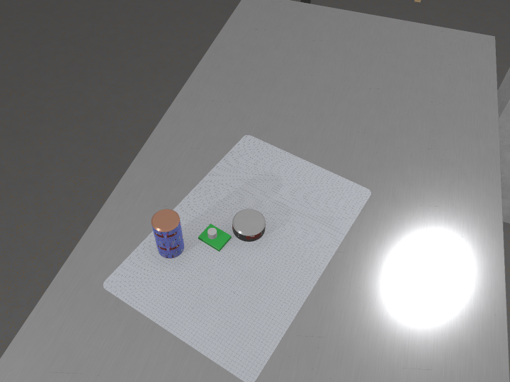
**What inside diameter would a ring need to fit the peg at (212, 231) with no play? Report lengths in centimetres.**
2.3

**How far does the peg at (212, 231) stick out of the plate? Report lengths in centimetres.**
1.8

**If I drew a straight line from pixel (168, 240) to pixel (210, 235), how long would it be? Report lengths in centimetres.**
12.0

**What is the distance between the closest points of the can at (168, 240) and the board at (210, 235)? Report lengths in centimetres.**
3.9

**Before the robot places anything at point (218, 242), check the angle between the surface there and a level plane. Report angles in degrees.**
1

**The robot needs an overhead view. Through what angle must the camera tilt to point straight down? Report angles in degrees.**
40

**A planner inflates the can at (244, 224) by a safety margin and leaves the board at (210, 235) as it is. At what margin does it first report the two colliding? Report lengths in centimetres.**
1.0

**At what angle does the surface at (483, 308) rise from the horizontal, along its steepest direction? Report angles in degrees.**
0

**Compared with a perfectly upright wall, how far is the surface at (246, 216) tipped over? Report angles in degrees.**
90

